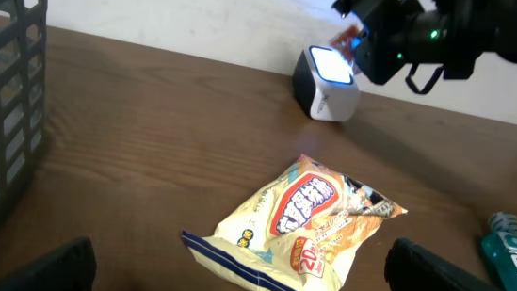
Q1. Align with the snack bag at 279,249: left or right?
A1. right

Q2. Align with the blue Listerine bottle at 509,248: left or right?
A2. right

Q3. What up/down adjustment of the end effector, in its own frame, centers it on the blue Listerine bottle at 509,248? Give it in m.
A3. down: 0.176m

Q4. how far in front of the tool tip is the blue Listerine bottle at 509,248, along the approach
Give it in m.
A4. 0.182m

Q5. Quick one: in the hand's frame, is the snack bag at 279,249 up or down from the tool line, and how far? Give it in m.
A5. down: 0.116m

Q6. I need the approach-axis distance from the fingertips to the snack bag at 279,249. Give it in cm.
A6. 12.1cm

